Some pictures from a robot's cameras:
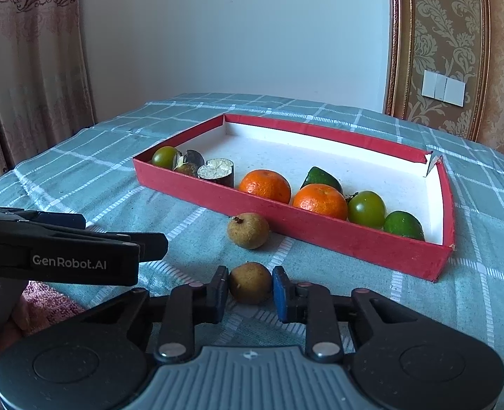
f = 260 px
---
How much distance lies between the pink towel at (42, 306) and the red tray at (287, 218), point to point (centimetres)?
19.0 centimeters

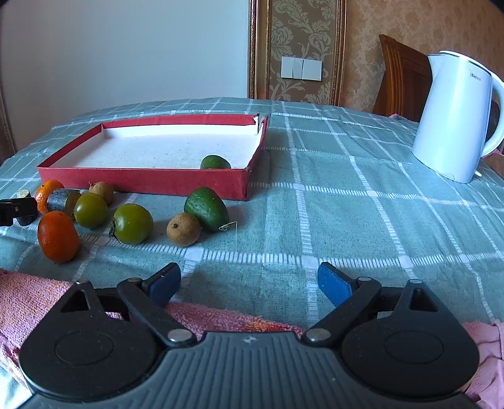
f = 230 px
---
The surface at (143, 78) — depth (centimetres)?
77.6 centimeters

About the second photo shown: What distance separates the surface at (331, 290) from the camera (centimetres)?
12.1 centimeters

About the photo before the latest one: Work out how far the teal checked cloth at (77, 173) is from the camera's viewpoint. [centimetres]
32.7 centimeters

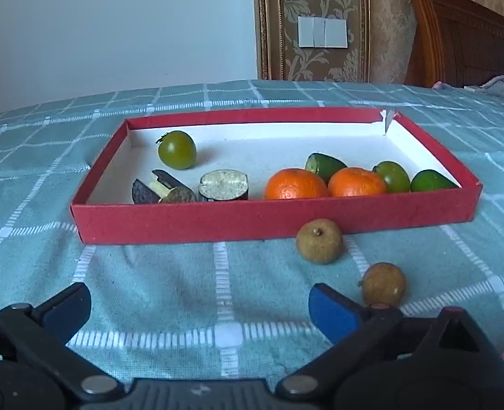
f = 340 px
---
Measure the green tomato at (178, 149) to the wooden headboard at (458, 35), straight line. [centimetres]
133.9 centimeters

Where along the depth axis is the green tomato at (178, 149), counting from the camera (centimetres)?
30.5 centimeters

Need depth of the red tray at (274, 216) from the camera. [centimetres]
21.7 centimeters

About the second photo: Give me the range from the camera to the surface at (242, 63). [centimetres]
80.1 centimeters

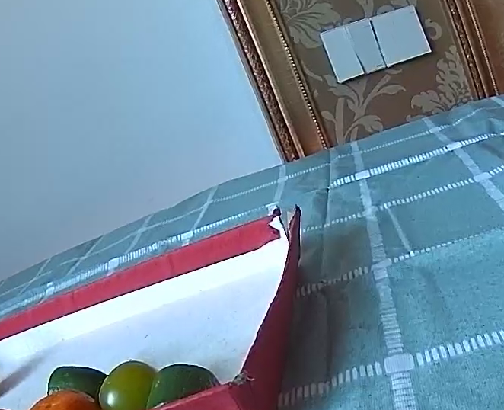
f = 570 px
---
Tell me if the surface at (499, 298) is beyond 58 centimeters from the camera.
no

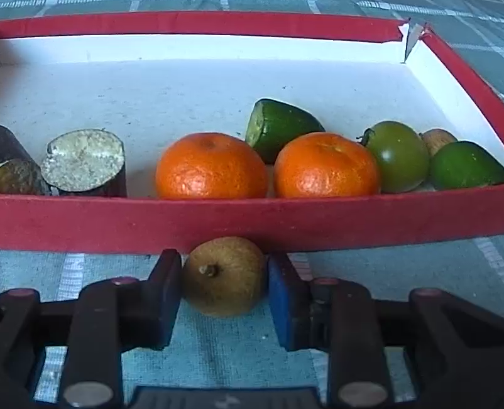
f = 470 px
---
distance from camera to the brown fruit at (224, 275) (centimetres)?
14.8 centimeters

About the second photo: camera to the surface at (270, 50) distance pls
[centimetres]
74.2 centimeters

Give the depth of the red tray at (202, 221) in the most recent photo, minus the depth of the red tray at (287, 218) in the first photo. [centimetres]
-2.9 centimeters

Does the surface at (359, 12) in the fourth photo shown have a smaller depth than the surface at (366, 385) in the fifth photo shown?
no

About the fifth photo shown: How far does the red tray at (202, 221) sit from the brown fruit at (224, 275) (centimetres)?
2.6 centimeters

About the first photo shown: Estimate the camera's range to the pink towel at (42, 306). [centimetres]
12.3 centimeters

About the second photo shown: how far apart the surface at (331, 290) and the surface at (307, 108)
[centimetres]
56.6 centimeters

